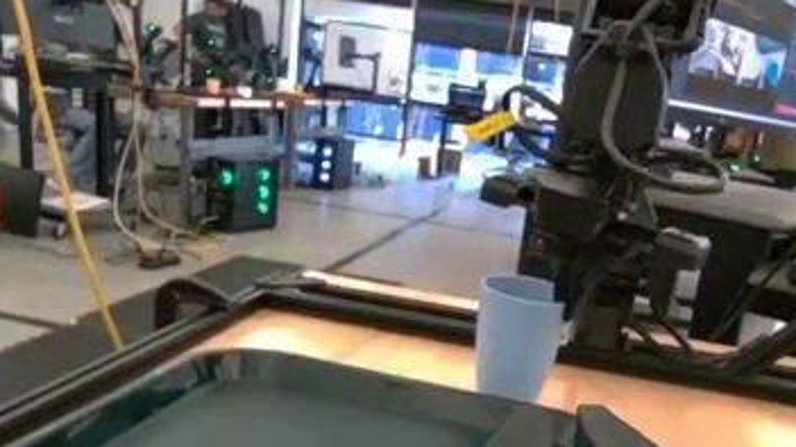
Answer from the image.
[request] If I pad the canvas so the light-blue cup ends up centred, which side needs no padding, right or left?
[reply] left
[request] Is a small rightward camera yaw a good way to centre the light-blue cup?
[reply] yes
